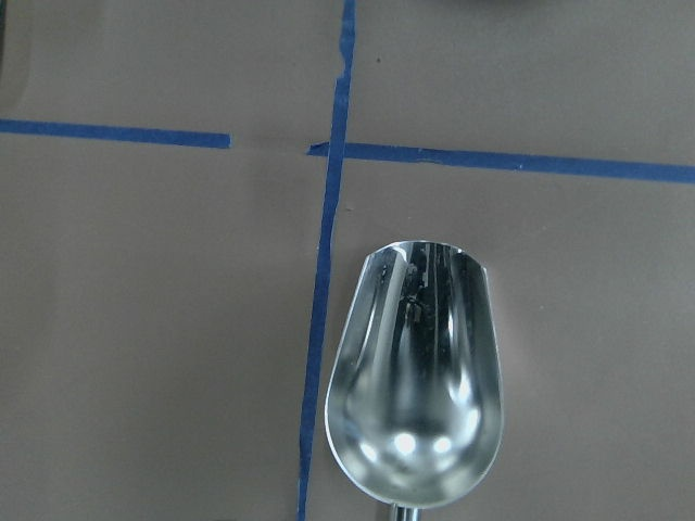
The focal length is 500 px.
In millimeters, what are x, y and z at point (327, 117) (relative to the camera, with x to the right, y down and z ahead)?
(-14, -91, 323)

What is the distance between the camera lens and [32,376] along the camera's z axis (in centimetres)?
36.8

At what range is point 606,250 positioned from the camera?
11.73 inches

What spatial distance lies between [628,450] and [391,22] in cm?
29.9

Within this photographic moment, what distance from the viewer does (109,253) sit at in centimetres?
35.3

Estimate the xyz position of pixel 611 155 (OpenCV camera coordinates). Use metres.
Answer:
(0.155, -0.061, 0.295)

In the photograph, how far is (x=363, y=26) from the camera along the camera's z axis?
0.317 meters

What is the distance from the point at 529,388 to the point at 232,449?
20.0 centimetres

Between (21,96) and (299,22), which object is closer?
(299,22)

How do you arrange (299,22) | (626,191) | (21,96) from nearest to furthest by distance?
1. (626,191)
2. (299,22)
3. (21,96)

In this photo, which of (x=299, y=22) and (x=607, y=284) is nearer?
(x=607, y=284)

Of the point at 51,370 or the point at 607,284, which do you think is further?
the point at 51,370

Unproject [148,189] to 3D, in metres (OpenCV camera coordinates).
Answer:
(-0.138, -0.048, 0.346)

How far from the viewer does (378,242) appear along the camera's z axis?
32.1cm

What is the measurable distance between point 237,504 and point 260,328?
0.123 m

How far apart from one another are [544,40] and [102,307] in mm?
340

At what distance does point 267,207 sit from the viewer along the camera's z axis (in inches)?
13.11

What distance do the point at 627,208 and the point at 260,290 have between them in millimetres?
232

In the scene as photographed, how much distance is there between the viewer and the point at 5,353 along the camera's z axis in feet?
1.217

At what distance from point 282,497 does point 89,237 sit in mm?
225

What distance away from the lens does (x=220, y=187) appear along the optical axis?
1.108ft

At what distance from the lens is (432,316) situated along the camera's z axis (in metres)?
0.301

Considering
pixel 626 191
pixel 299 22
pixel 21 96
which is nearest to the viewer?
pixel 626 191
